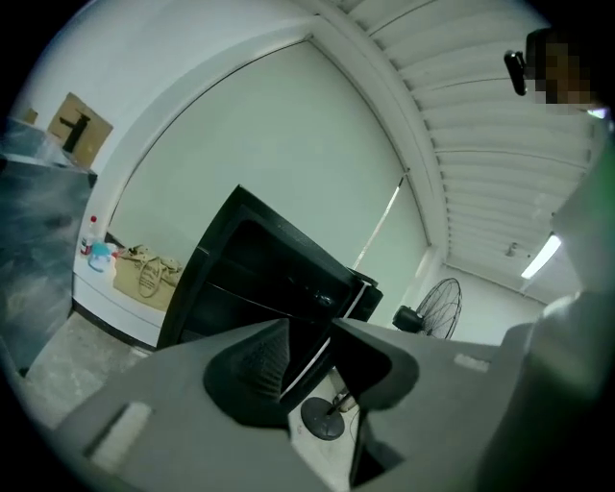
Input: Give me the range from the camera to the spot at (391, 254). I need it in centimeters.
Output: 155.2 centimeters
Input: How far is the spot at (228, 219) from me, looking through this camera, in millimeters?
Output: 186 millimeters
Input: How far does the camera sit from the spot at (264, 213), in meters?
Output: 0.211 meters
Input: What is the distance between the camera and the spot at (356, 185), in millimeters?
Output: 1093 millimeters
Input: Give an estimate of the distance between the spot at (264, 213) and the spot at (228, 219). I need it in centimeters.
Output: 5.4 centimeters
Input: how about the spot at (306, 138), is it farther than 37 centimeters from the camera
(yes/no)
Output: yes
